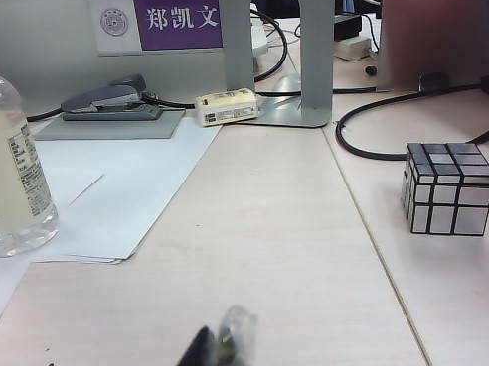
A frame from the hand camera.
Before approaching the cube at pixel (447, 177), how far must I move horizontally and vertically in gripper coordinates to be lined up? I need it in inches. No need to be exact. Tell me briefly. Shift 6 in to the right and 5 in down.
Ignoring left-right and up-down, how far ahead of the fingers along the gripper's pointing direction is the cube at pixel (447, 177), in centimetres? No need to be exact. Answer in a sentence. In the gripper's forward direction, the gap from the tips to the cube at pixel (447, 177) measures 23 cm.
